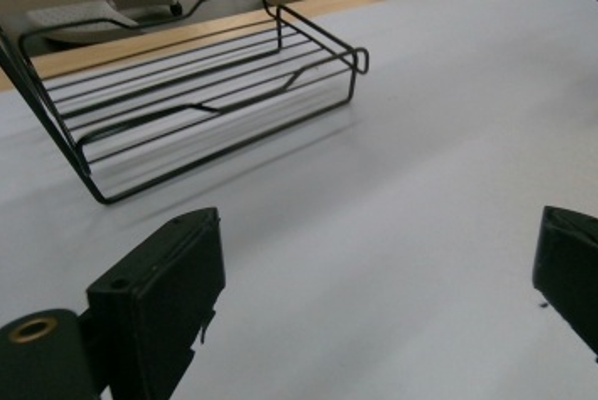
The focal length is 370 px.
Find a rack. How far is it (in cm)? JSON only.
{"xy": [165, 107], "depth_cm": 28.4}
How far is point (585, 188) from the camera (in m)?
0.25
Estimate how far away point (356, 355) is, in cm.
16.6
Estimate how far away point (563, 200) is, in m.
0.24
